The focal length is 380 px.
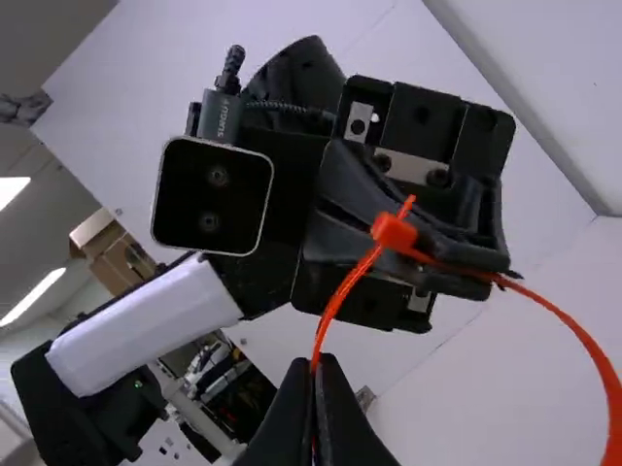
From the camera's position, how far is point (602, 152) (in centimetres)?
69.0

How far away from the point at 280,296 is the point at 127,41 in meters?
0.765

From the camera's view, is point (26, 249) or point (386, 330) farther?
point (26, 249)

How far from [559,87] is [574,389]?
19.83 inches

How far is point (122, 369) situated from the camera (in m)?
0.309

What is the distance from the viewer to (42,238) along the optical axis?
122.33 inches

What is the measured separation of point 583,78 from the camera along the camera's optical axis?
0.606m

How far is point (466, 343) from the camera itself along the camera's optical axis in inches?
30.53

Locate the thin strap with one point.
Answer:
(335, 302)

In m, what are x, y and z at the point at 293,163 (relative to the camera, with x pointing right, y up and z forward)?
(-0.008, 0.031, 0.160)

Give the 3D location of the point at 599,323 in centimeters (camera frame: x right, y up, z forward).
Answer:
(43.9, -13.2, 57.6)

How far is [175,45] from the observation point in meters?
0.766

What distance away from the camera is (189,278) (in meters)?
0.272

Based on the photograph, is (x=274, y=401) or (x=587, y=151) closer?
(x=274, y=401)

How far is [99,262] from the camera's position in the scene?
8.499 feet

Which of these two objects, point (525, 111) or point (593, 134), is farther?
point (525, 111)

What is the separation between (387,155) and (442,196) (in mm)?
24

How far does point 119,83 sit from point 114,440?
714mm
